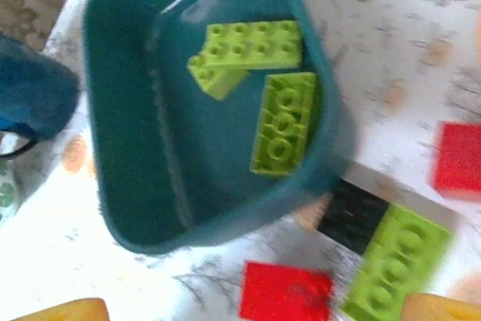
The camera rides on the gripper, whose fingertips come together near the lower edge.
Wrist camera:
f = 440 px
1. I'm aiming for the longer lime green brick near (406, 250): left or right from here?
The longer lime green brick near (406, 250)? right.
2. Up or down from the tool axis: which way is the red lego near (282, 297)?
Move down.
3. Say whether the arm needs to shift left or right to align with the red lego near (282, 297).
Right for the red lego near (282, 297).
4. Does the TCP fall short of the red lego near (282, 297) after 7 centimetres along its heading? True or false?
True
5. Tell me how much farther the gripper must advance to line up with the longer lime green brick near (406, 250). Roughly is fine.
11 centimetres.
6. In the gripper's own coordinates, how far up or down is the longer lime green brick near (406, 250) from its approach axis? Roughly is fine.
The gripper should go 7 centimetres down.
